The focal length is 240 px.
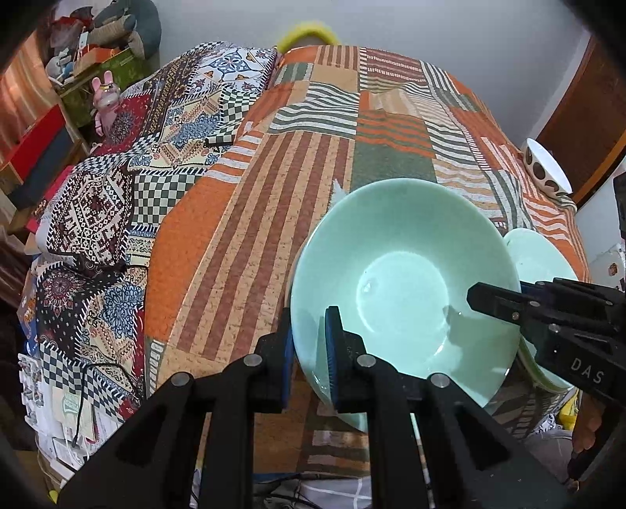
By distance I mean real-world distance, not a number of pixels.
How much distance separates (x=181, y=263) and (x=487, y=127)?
60.9 cm

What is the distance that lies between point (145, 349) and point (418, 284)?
0.227 meters

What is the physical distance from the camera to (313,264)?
121 mm

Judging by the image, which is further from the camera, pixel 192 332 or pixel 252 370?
pixel 192 332

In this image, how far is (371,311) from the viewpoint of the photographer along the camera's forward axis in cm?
15.2

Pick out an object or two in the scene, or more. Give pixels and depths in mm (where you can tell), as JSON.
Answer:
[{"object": "mint-green bowl", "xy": [403, 282], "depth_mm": 158}, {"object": "pink rabbit toy", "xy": [106, 98]}]

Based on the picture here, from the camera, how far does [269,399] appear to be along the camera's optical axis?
6.5 cm

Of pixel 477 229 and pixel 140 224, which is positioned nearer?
pixel 477 229

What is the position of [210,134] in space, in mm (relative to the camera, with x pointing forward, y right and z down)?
(383, -195, -223)

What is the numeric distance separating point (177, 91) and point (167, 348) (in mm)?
600

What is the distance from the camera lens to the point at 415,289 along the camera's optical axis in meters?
0.157

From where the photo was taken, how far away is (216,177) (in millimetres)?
254

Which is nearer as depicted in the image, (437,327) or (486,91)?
(437,327)

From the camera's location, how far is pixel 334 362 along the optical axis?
3.21 inches

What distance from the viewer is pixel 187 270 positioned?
0.638 ft

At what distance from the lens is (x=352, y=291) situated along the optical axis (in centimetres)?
15.3

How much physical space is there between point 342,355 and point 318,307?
40 millimetres

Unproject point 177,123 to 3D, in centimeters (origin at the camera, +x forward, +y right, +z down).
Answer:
(43.5, -31.9, -30.2)
